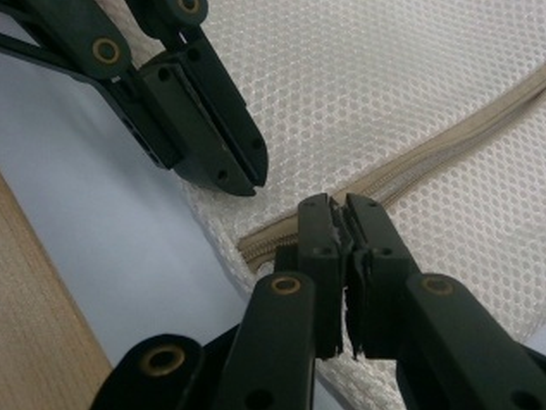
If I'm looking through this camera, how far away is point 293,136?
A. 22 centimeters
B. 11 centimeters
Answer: B. 11 centimeters
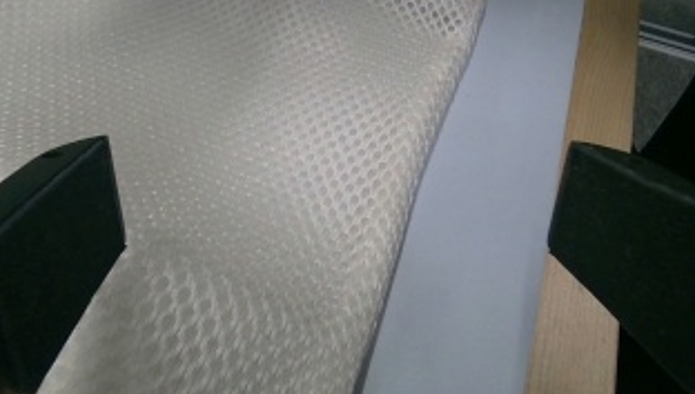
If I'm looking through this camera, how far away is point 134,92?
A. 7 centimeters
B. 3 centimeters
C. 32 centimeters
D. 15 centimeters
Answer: D. 15 centimeters
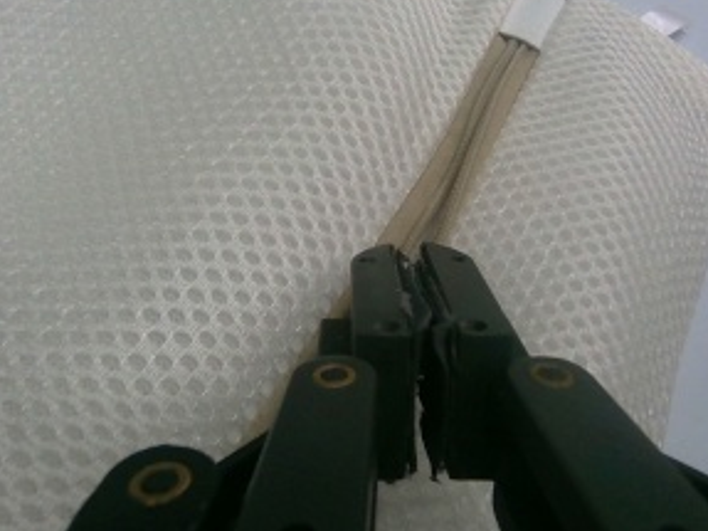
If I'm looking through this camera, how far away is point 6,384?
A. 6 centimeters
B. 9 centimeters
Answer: B. 9 centimeters
